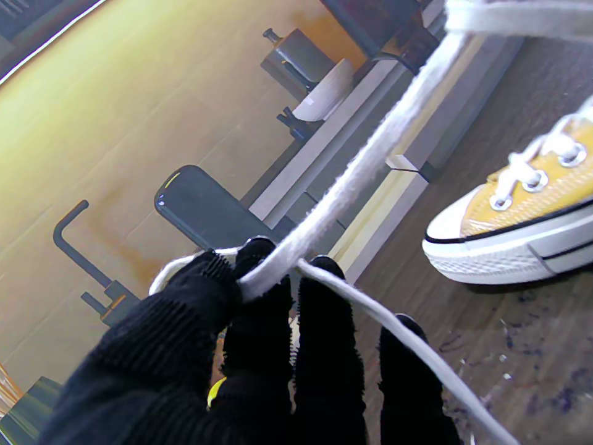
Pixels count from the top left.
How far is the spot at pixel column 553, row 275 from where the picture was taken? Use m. 0.177 m
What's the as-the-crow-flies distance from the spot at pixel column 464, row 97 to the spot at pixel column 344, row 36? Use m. 0.215 m
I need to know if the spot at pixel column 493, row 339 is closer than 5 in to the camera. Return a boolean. false
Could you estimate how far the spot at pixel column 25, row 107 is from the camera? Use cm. 41.0 cm
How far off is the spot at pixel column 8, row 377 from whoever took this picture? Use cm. 33.5 cm
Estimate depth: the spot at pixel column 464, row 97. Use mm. 587 mm
